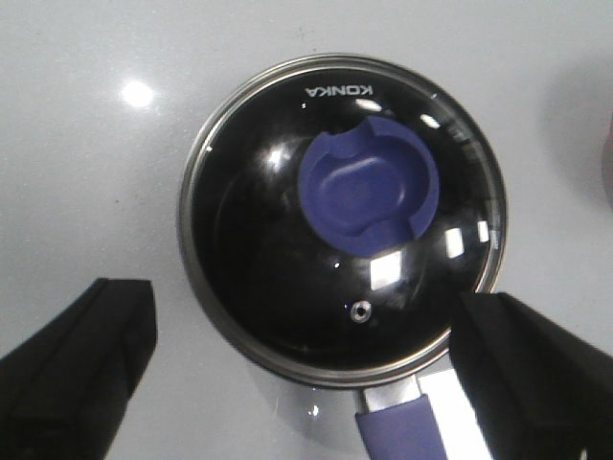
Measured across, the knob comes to six centimetres.
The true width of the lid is fifteen centimetres.
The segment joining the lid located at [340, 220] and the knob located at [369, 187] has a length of two centimetres.
